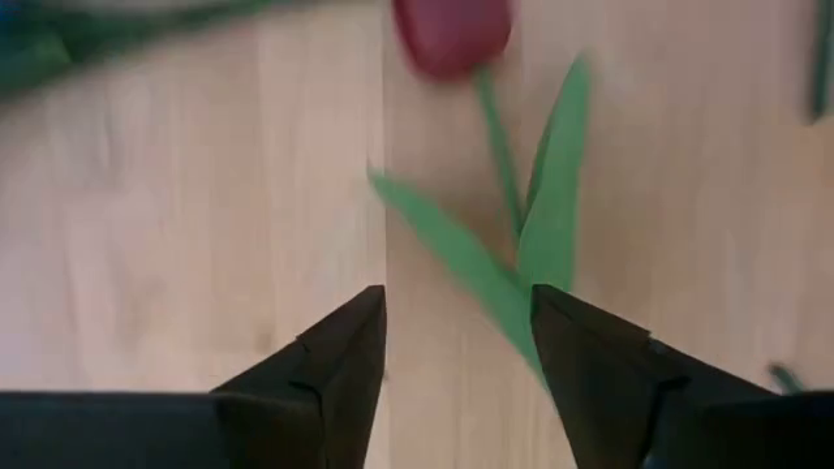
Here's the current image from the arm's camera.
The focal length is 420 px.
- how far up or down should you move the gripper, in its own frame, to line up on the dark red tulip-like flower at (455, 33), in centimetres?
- The gripper should go 7.1 cm up.
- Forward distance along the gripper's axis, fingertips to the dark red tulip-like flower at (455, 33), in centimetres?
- Roughly 4.6 cm ahead of the tips.
